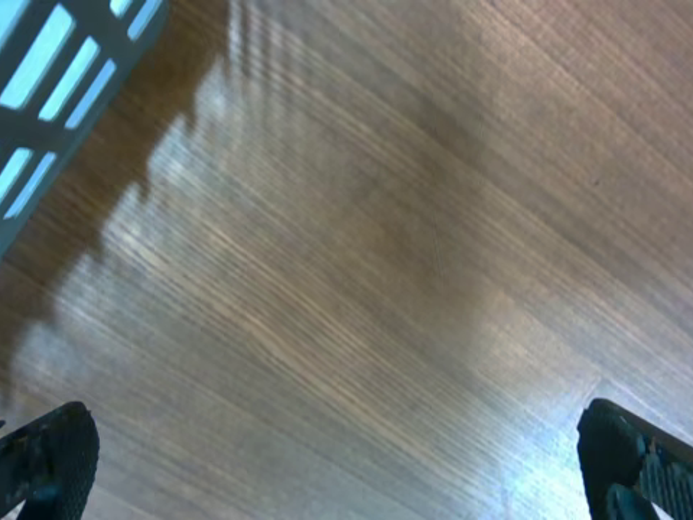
<question>How far away from the viewer does the spot at (121, 340) sit? Measure in cm. Digits only.</question>
<answer>21.3</answer>
<question>Give an estimate of the distance between the spot at (345, 308) and the spot at (332, 226). Measure in cm. Digits only.</question>
<answer>4.0</answer>
<question>depth of the spot at (283, 299)
Measure in cm. Digits only.</question>
<answer>22.3</answer>
<question>How much distance separates the camera from the spot at (537, 488)? Measure in cm. Digits only.</question>
<answer>25.3</answer>
<question>Depth to the spot at (523, 163), please. Measure in cm. Digits only.</question>
<answer>23.5</answer>
<question>i need the depth for the spot at (188, 263)
Measure in cm. Digits only.</question>
<answer>21.5</answer>
<question>what depth is the spot at (332, 226) at
Measure in cm. Digits only.</question>
<answer>22.3</answer>
